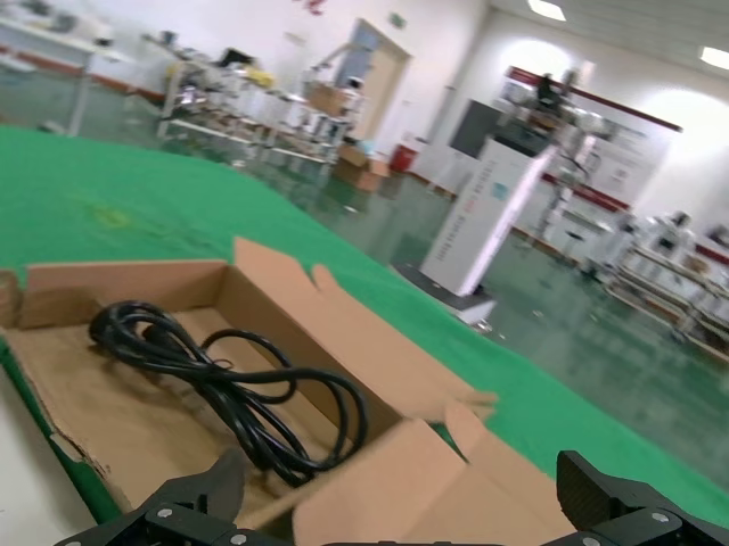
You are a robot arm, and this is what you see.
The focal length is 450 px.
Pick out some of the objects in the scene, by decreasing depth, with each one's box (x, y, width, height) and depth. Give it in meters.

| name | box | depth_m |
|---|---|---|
| brown cardboard box | [333, 146, 57, 46] | 5.529 |
| brown cardboard box | [683, 256, 28, 19] | 5.323 |
| white workbench | [625, 237, 104, 85] | 5.306 |
| brown cardboard box | [308, 82, 39, 35] | 4.975 |
| white pedestal | [421, 140, 134, 156] | 2.409 |
| black cable | [89, 301, 279, 186] | 0.364 |
| open cardboard box | [0, 239, 493, 290] | 0.290 |
| white workbench | [0, 369, 96, 177] | 0.233 |

